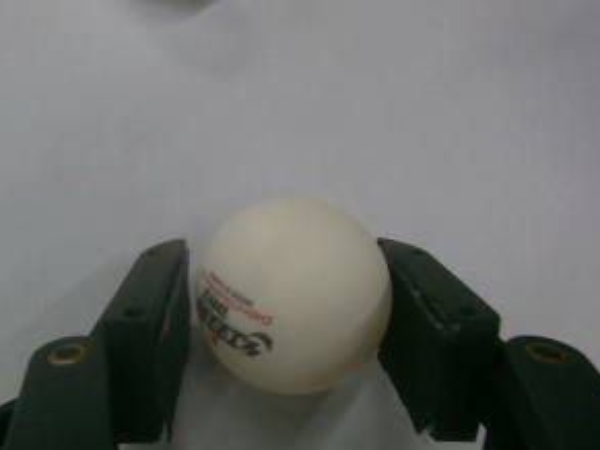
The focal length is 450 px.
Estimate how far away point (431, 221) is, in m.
0.135
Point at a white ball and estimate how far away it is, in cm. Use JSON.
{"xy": [293, 281], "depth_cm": 6.8}
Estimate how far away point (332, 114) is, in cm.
15.3
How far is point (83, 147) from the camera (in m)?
0.133
